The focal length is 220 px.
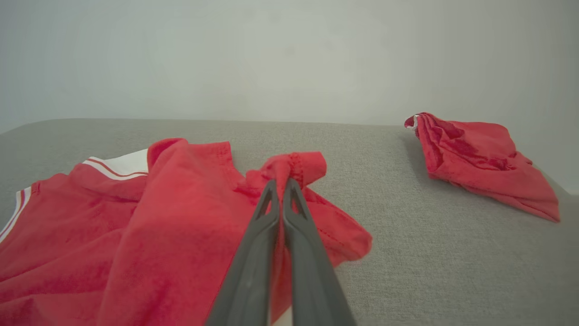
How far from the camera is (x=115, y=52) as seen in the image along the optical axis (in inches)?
20.45

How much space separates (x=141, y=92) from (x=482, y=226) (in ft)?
2.47

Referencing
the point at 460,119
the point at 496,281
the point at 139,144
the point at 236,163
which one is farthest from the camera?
the point at 460,119

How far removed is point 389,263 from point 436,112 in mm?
496

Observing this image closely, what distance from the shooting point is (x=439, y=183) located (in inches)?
11.01

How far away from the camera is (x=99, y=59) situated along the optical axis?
532 mm

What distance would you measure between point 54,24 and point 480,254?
919 millimetres

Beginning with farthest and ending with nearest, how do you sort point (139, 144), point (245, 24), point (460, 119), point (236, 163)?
point (460, 119) → point (245, 24) → point (139, 144) → point (236, 163)

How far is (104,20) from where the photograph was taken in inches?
18.81

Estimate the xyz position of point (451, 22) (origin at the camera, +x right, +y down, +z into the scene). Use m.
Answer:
(0.326, -0.317, 0.427)

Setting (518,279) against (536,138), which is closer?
(518,279)

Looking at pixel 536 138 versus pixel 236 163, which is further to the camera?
pixel 536 138

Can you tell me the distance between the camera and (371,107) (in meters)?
0.55

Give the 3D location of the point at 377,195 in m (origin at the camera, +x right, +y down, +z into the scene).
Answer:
(0.103, 0.019, 0.260)

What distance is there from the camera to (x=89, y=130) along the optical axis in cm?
39.9

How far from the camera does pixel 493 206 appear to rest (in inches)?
9.87

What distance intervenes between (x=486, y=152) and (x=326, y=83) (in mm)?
363

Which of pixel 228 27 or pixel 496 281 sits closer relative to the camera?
pixel 496 281

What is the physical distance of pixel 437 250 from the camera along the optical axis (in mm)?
209

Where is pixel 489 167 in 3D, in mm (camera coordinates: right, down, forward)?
(237, -15, 254)

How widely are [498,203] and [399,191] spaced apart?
119mm

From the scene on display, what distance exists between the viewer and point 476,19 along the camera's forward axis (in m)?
0.42

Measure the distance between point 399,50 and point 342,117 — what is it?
0.18 meters
